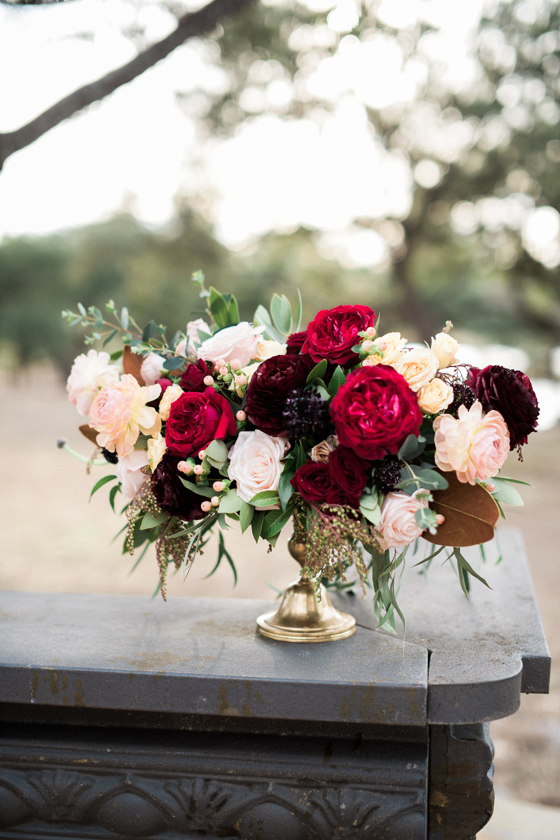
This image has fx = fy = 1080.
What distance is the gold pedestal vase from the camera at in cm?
117.8 centimeters
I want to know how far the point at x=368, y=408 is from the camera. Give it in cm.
99.0 centimeters
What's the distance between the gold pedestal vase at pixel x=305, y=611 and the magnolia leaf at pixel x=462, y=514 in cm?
23.5 centimeters
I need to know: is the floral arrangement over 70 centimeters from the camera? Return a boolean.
true
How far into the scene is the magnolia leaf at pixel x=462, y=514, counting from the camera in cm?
103.8 centimeters
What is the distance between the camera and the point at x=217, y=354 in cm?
111.8 centimeters
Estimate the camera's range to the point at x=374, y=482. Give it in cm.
102.9 centimeters
